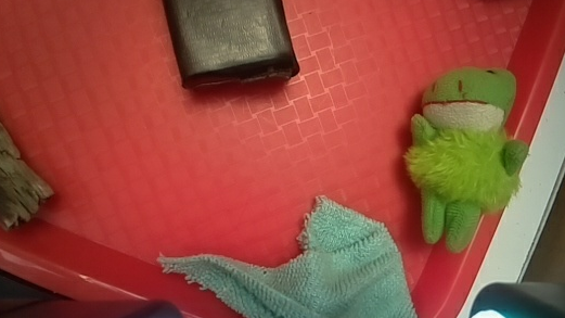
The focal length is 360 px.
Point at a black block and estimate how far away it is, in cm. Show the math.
Pixel: (223, 14)
Opposite edges: (168, 28), (282, 2)
Apparent size = √((282 − 168)² + (28 − 2)²) = 117 px
Physical size ≈ 4.2 cm
Distance from the camera = focal length × physical size ÷ apparent size = 360 × 4.2 ÷ 117 = 12.9 cm
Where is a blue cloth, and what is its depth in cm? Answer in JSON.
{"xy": [338, 291], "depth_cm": 15.5}
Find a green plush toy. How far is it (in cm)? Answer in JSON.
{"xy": [467, 150], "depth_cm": 14.8}
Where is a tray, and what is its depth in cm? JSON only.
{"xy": [117, 144], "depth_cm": 14.6}
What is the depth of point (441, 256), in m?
0.17
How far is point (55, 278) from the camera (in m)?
0.13
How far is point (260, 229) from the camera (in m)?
0.16
